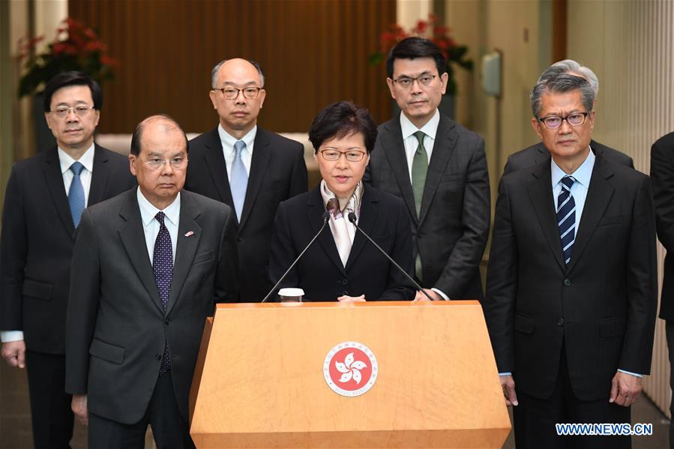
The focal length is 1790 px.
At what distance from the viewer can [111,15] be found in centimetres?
2845

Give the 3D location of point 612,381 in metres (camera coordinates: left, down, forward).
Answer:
(-0.89, 0.51, 5.81)

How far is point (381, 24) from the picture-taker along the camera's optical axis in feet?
93.5

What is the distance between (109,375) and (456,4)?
1484cm

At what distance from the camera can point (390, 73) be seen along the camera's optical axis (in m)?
7.45

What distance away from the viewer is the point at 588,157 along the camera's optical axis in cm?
603

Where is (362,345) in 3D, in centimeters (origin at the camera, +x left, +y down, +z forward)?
(-7, 32, 475)

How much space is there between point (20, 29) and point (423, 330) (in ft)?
46.7

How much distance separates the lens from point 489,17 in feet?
60.7

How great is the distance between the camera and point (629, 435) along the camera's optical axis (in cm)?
587

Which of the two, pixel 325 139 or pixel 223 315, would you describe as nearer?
pixel 223 315

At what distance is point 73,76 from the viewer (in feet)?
24.4

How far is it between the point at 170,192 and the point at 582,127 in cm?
136

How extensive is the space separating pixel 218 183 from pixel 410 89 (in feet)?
2.94

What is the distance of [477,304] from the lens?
486cm

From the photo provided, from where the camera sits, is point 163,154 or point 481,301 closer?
point 163,154

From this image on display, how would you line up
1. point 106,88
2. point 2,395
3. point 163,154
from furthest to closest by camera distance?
point 106,88 → point 2,395 → point 163,154

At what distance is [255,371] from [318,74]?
24.5 meters

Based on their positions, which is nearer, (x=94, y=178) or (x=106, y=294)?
(x=106, y=294)

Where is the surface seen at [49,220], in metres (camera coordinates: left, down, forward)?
(1.15, -0.02, 7.17)

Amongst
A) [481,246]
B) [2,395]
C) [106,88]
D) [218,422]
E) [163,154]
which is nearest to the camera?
[218,422]

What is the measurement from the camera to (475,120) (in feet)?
65.3

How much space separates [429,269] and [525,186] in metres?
1.11
